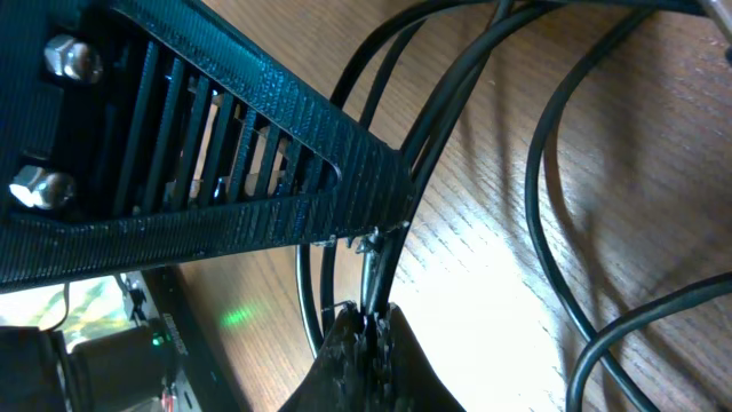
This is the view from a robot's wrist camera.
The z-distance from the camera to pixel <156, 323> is 331 millimetres.
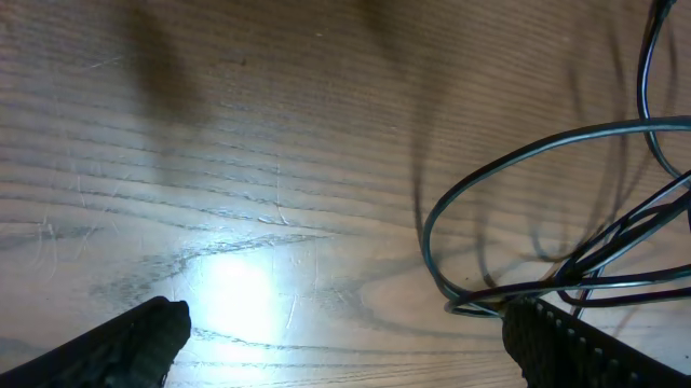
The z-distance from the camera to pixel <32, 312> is 154 millimetres.
